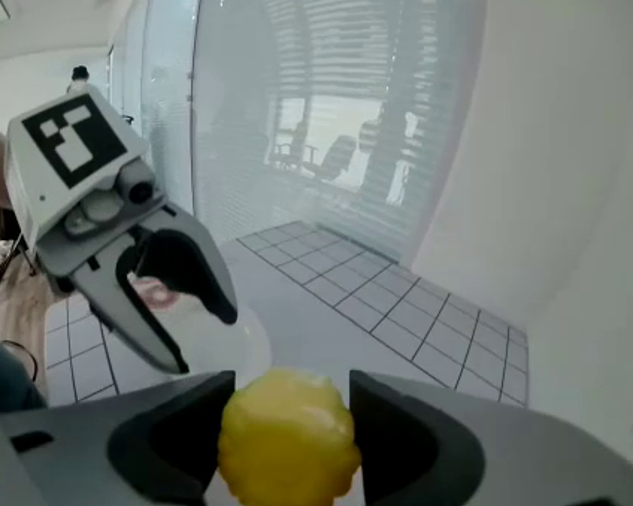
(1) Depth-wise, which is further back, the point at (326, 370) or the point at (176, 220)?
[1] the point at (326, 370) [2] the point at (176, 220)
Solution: [1]
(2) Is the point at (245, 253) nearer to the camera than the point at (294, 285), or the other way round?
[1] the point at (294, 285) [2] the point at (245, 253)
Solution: [1]
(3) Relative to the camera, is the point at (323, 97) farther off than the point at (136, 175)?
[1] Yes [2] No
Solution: [1]
